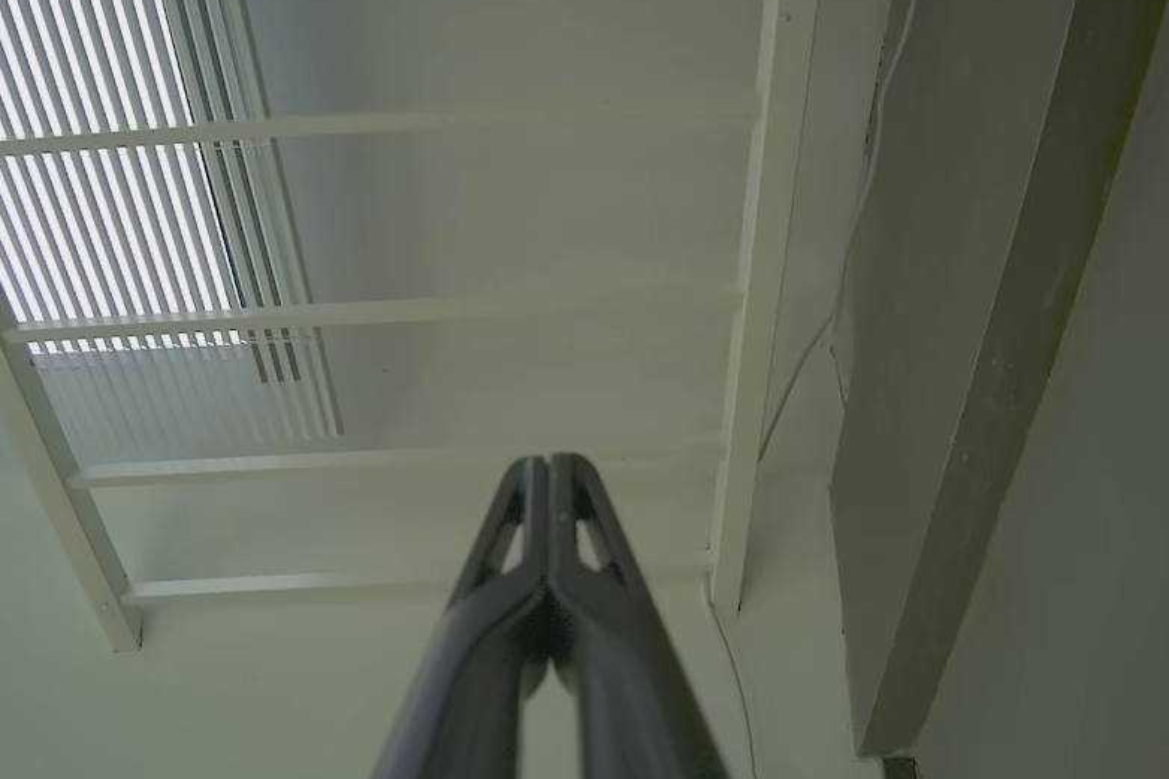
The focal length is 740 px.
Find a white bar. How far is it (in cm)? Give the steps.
Location: (470, 307)
Endpoints: (9, 330), (739, 293)
Apparent span = sqrt((739 - 9)**2 + (330 - 293)**2) = 731 px
Physical span ~ 77.1 cm
Depth = focal length * physical span / apparent span = 740 * 77.1 / 731 = 78.0 cm
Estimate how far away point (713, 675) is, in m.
0.97
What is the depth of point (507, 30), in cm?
83.2
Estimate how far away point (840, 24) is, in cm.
80.4
